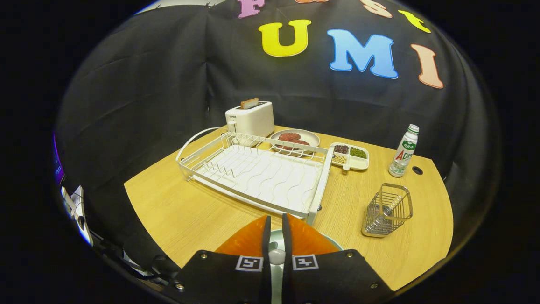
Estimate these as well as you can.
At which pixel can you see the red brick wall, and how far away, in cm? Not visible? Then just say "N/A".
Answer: N/A
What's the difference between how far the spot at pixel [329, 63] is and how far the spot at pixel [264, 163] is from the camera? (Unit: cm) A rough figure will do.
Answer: 11
